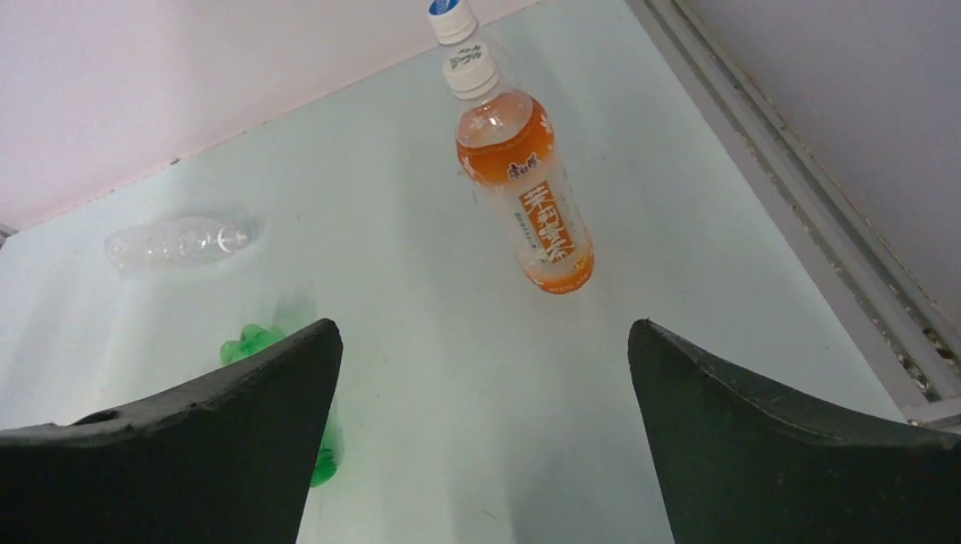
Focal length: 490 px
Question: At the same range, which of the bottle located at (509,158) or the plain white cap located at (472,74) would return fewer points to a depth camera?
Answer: The plain white cap.

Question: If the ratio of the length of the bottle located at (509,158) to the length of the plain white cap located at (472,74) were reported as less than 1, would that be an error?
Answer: Yes.

